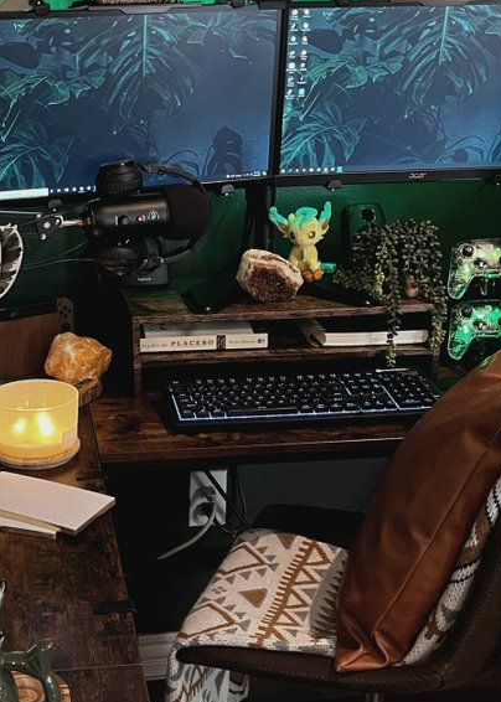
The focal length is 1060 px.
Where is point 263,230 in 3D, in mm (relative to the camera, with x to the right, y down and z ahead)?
(31, -287, 2512)

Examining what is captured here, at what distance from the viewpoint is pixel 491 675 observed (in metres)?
2.66

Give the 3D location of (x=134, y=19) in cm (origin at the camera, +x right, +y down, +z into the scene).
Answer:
(-24, -69, 217)

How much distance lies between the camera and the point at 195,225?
206 centimetres

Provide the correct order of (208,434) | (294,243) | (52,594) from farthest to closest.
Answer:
(294,243) → (208,434) → (52,594)

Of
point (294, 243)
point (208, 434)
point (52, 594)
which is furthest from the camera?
point (294, 243)

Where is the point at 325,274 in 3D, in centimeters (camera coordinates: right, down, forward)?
(19, -19, 264)

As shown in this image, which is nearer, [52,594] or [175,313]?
[52,594]

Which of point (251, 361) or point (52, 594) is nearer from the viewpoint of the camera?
point (52, 594)

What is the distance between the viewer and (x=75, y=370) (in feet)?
7.13

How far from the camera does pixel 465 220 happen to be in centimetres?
284

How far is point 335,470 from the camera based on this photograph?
293 cm

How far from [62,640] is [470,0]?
5.54 ft

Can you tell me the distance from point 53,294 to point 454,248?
99cm

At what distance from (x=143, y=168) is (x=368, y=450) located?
0.76 meters

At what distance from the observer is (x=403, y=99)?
2.42 m

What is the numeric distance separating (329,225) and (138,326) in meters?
0.71

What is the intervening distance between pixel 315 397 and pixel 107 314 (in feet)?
1.81

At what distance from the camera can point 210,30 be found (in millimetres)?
2235

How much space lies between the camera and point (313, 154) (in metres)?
2.43

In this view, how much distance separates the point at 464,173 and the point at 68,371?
1049 mm

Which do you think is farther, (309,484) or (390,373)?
(309,484)

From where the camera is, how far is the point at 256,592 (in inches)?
73.7
